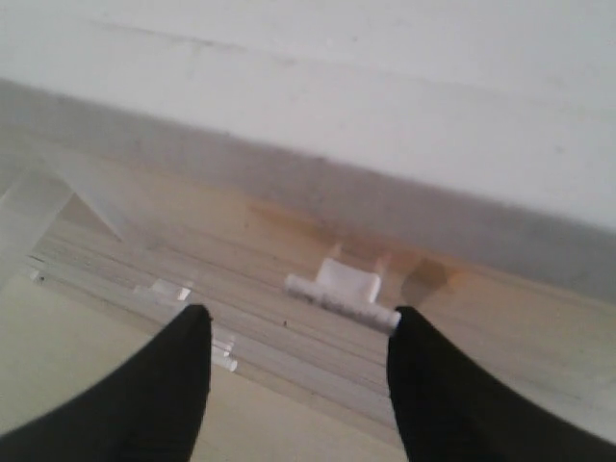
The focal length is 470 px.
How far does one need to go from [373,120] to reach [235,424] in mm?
252

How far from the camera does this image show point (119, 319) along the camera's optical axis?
0.325 meters

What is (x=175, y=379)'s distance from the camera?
8.6 cm

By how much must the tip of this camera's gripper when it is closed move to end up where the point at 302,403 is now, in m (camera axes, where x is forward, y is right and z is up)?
(0.154, -0.001, -0.079)

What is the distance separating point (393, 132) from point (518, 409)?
0.157ft

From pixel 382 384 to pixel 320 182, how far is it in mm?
182

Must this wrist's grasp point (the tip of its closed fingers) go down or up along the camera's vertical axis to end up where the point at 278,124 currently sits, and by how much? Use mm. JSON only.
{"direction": "up", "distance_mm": 45}

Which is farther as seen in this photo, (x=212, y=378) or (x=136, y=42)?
(x=212, y=378)

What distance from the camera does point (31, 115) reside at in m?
0.099

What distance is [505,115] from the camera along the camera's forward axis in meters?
0.066

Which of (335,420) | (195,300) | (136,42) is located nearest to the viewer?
(136,42)

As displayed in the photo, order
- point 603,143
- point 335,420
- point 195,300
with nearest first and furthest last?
point 603,143, point 195,300, point 335,420

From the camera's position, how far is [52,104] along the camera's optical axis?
9.0cm

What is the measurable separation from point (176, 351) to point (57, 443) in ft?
0.099

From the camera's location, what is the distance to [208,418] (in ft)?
0.917

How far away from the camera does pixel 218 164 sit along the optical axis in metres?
0.080

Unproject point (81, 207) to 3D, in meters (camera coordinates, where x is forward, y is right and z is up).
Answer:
(0.208, -0.098, 0.002)

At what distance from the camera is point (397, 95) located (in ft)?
0.233

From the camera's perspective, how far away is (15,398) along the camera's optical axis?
0.306 meters

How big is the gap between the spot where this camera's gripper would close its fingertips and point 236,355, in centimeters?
18.6

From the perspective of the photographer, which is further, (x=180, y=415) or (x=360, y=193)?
(x=180, y=415)

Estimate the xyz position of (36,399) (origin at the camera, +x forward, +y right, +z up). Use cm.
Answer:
(30.4, -17.1, -12.0)

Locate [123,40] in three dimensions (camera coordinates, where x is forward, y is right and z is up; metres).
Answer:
(0.090, -0.035, 0.032)

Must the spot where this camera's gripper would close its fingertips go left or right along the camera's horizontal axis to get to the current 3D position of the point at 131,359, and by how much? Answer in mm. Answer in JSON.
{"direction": "left", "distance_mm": 31}

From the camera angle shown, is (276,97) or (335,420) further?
(335,420)

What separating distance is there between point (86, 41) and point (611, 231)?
93 millimetres

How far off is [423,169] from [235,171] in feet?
0.106
